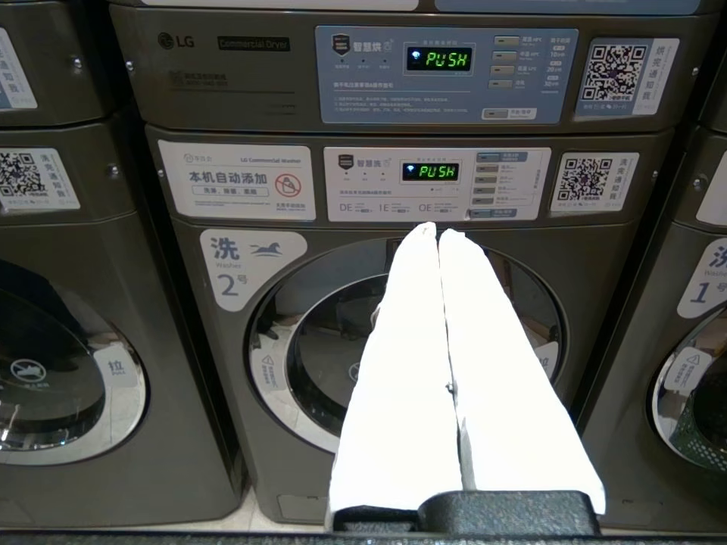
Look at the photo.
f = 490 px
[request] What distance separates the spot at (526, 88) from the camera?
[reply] 0.544 metres
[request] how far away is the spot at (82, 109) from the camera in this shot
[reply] 0.609 metres
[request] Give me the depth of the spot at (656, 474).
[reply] 0.984 metres
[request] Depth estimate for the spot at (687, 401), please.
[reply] 0.838 metres
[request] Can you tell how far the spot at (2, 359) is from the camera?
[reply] 0.864 metres
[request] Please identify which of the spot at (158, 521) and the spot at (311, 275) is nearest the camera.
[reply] the spot at (311, 275)
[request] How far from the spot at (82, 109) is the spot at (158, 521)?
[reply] 0.963 metres
